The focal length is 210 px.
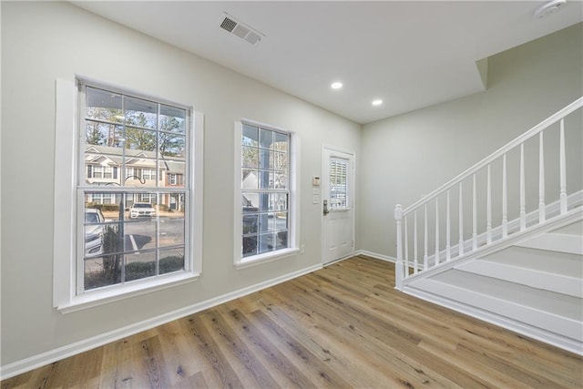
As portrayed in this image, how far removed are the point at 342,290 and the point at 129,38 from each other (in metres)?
3.56

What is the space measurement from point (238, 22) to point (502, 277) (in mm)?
3408

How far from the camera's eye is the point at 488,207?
221 centimetres

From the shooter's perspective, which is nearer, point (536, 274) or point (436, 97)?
point (536, 274)

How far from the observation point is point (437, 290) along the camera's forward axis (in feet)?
8.21

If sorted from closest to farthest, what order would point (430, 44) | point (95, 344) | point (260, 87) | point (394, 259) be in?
point (95, 344), point (430, 44), point (260, 87), point (394, 259)

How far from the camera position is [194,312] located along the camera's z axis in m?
2.28

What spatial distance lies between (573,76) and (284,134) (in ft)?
11.5

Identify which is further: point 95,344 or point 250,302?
point 250,302

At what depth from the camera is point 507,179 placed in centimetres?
289

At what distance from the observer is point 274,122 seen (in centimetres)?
300

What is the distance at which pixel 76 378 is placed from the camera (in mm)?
1476

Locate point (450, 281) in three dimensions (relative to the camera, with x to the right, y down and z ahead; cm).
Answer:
(180, 98, 242)

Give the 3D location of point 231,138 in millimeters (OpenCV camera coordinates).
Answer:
(-715, -665, 2555)

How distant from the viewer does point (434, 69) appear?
2525mm

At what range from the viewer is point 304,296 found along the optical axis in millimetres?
2664

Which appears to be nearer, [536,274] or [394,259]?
[536,274]

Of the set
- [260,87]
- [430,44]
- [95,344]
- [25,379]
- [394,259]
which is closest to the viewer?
[25,379]

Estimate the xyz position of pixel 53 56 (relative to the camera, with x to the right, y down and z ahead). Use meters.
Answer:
(-1.81, -1.04, 1.62)

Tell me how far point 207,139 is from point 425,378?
2.81m

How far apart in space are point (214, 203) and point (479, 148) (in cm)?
376

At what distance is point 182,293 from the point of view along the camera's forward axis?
7.30 feet

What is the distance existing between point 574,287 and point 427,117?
2783mm
